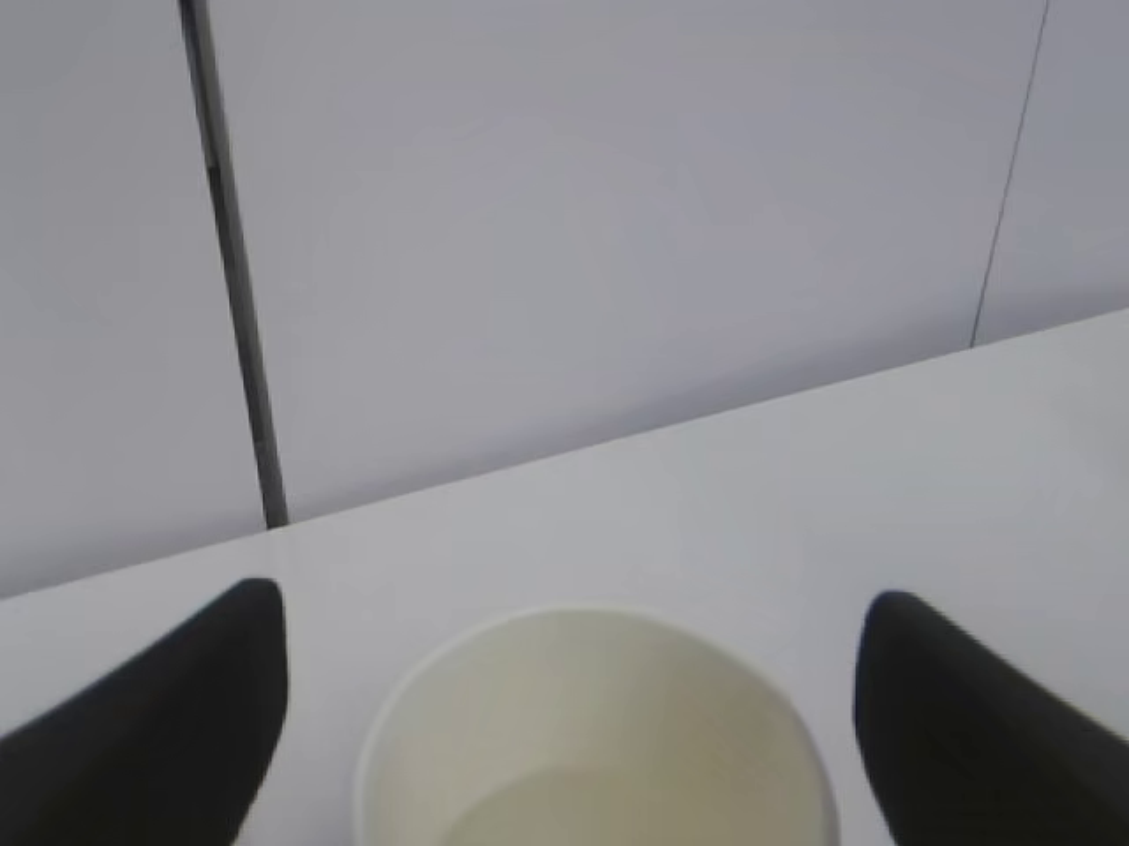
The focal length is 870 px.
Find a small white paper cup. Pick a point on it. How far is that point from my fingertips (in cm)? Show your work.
Where the fingertips would meet: pixel (584, 650), depth ≈ 12.0 cm
Small white paper cup: pixel (597, 741), depth ≈ 17.9 cm
Ahead = object depth − fingertip depth = 17.9 − 12.0 = 5.9 cm
Right of the fingertips ≈ 0.4 cm
Down from the fingertips ≈ 3.6 cm
Straight-line distance = √(ahead² + right² + down²) = √(5.9² + 0.4² + 3.6²) = 6.9 cm
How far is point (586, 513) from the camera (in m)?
0.346
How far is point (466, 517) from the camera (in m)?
0.344
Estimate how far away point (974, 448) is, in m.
0.396
